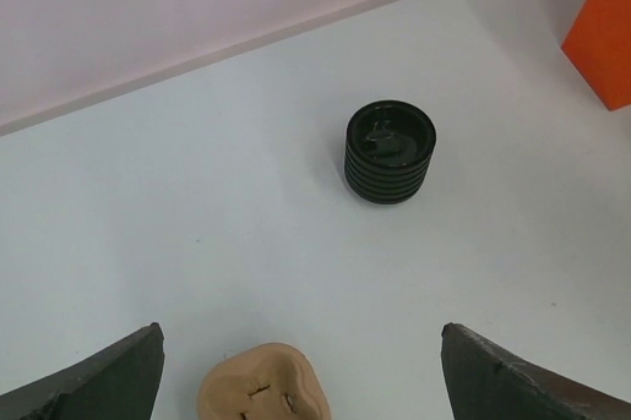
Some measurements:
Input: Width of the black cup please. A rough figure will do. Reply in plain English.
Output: Around 9 cm, I'd say.
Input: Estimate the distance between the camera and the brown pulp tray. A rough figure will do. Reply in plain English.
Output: The brown pulp tray sits about 44 cm away.
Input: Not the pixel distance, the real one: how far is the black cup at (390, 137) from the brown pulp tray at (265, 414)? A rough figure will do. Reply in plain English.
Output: roughly 31 cm
